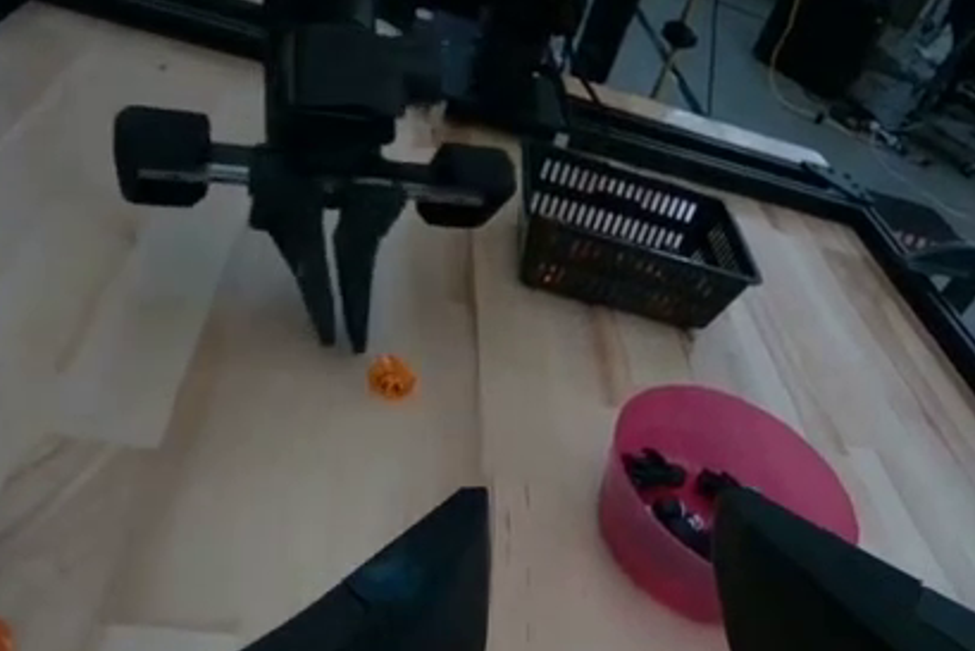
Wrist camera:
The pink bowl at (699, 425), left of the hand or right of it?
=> Right.
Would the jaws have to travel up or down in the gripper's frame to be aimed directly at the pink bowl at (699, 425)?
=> Down.
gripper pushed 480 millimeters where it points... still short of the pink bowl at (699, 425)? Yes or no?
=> No.
